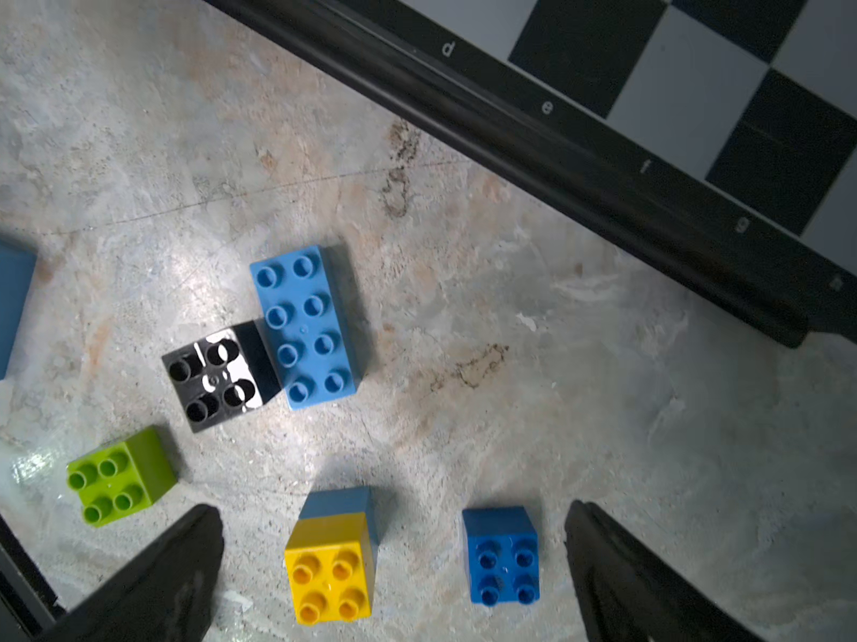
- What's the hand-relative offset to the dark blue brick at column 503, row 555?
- right 52 mm, then down 79 mm, then forward 41 mm
